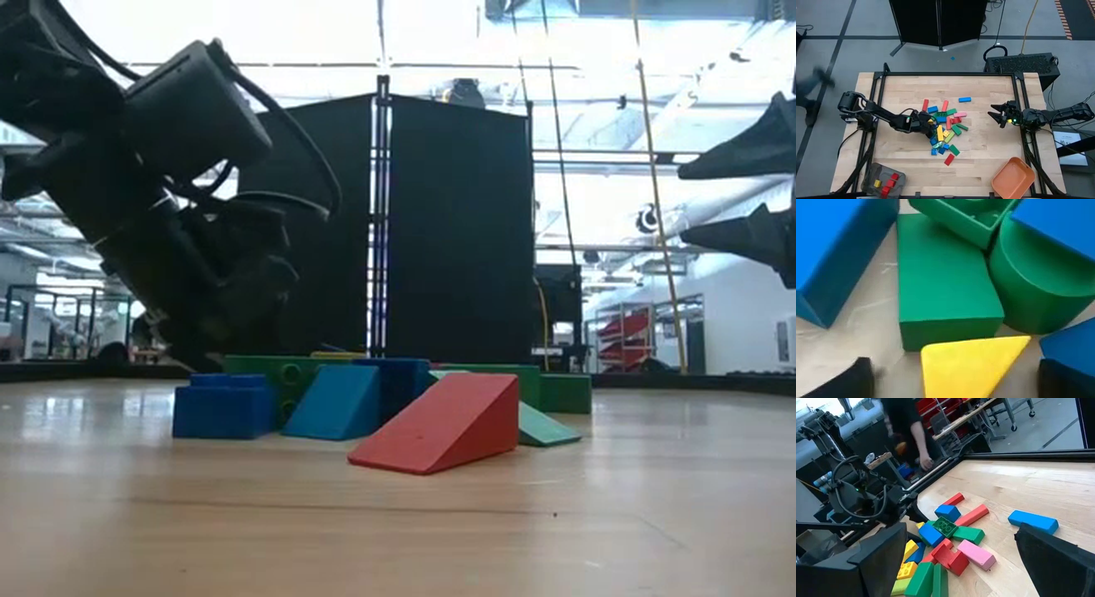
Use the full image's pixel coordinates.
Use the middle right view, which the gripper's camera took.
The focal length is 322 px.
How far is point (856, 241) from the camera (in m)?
0.105
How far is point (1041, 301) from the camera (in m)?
0.095
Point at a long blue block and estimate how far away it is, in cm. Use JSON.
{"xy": [814, 226], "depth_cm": 9.5}
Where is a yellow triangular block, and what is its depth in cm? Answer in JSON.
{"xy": [965, 383], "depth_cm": 8.5}
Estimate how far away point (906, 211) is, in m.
0.134
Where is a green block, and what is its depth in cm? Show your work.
Pixel: (943, 281)
Edges: (897, 284), (986, 268)
Apparent size = √((986 − 897)² + (284 − 268)²) = 90 px
Actual size ≈ 2.9 cm
Distance = focal length × actual size ÷ apparent size = 322 × 2.9 ÷ 90 = 10.4 cm
